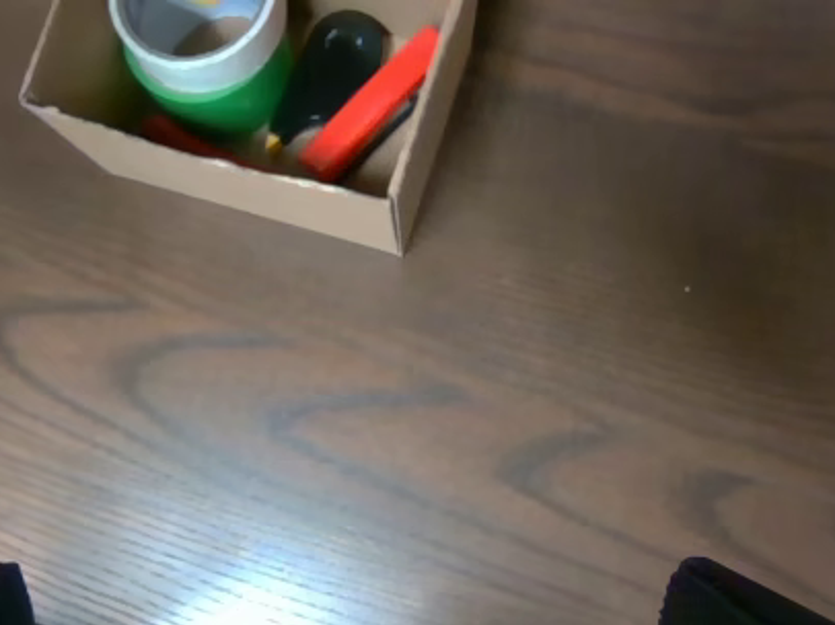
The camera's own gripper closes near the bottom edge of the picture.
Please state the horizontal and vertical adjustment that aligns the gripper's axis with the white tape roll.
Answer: 5.3 centimeters left and 7.4 centimeters up to line up with the white tape roll.
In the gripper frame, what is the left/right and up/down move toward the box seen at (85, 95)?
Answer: To line the gripper up with the box seen at (85, 95) in its own frame, it should move 14.2 centimeters left and 5.6 centimeters up.
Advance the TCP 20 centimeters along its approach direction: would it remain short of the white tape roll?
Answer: yes
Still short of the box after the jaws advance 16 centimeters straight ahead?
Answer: yes
